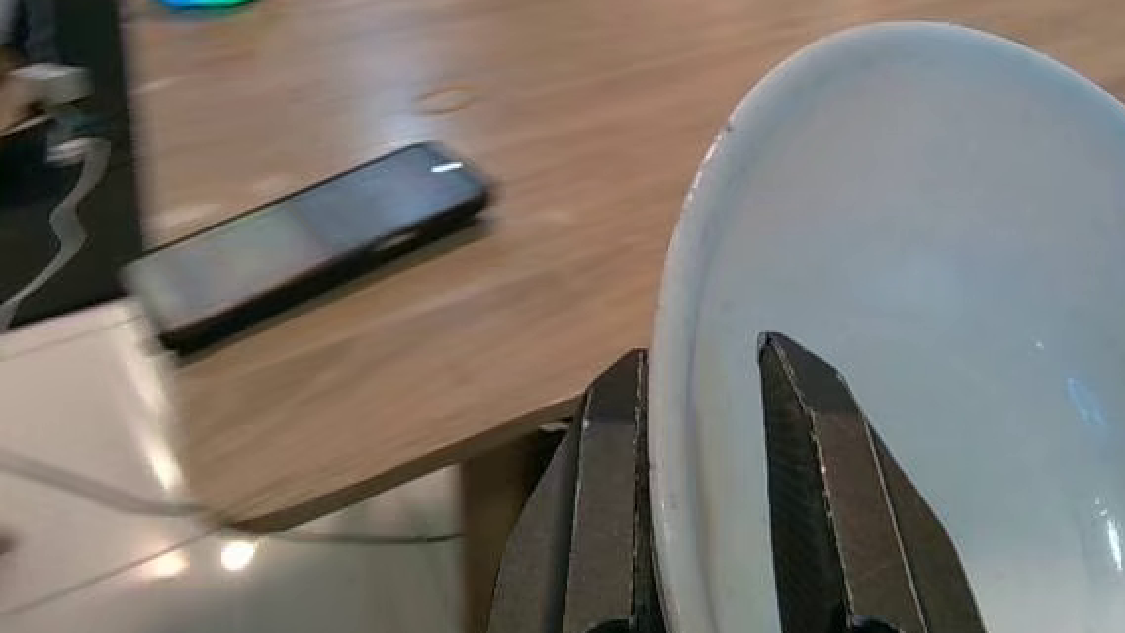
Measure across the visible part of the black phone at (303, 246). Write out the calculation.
Physical size ≈ 15.4 cm
Edges: (144, 311), (481, 174)
Size in pixels = sqrt((481 - 144)^2 + (311 - 174)^2) = 364 px
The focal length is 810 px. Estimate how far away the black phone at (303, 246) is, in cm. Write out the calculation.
Depth = focal length * physical size / size in pixels = 810 * 15.4 / 364 = 34.3 cm
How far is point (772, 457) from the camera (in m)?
0.094
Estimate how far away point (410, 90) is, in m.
0.507
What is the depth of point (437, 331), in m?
0.311
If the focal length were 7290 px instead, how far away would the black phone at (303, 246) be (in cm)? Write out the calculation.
Depth = focal length * physical size / size in pixels = 7290 * 15.4 / 364 = 308.4 cm
